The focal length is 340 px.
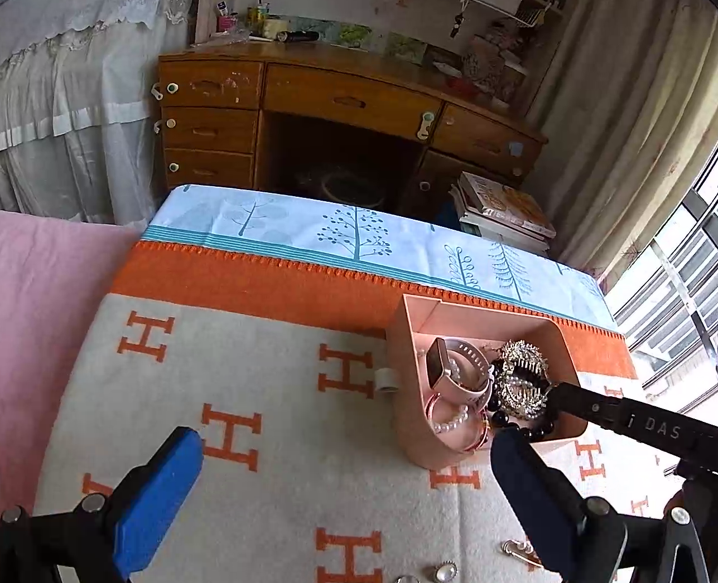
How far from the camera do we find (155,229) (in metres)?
0.331

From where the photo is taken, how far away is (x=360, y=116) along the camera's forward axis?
890 millimetres

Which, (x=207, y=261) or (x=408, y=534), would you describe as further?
(x=207, y=261)

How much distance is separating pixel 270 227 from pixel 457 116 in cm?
75.0

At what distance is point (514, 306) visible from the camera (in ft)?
1.243

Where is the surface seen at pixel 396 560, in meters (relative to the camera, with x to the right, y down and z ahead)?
(0.028, 0.182, 0.180)

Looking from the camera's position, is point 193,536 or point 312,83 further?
point 312,83

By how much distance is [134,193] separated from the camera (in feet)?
3.228

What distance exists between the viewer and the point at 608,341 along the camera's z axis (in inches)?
15.55

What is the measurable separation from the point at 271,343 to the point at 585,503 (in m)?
0.250

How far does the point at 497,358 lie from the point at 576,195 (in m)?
0.742

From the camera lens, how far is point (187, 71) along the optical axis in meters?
0.752

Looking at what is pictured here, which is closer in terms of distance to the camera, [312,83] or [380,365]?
[380,365]

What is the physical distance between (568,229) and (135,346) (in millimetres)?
941

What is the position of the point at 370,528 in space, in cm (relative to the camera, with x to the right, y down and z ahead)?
(0.9, 16.0, 19.3)

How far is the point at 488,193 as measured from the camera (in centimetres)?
80.2

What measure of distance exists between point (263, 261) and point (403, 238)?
172 millimetres

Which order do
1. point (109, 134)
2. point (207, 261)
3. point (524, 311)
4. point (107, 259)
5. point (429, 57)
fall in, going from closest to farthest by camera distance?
point (207, 261) → point (524, 311) → point (107, 259) → point (109, 134) → point (429, 57)

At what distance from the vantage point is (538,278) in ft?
1.442

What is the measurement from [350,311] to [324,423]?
0.363ft

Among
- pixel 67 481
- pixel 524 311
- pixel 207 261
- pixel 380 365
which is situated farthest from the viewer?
pixel 524 311

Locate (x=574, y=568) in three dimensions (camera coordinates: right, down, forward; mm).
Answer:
(48, 57, 44)

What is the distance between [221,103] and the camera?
84.9cm
